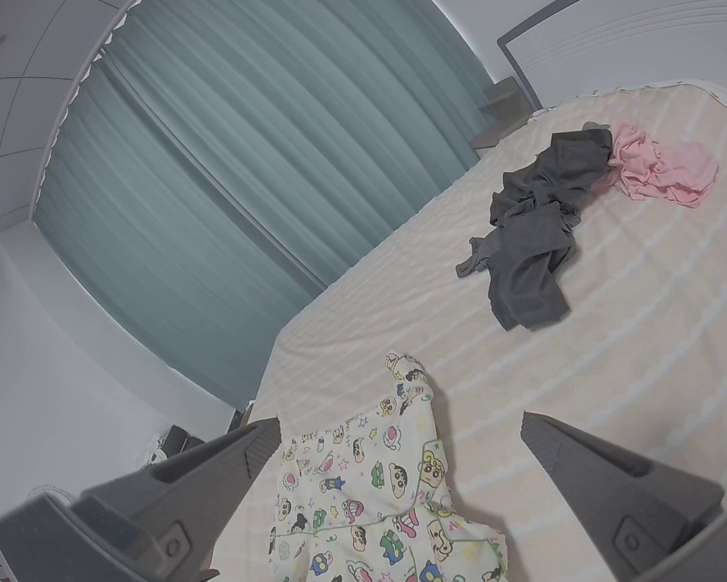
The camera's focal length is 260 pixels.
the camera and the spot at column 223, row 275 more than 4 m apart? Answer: No
